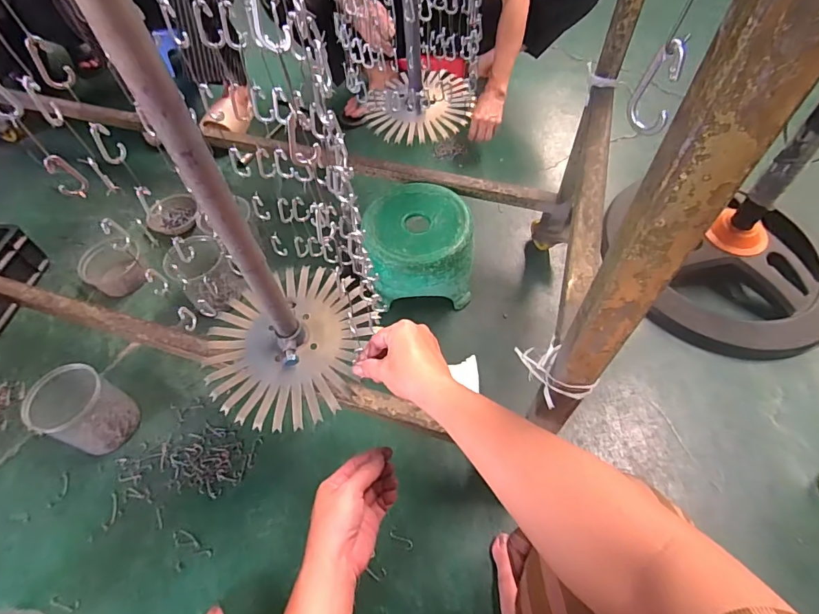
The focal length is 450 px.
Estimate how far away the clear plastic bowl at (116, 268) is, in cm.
94.7
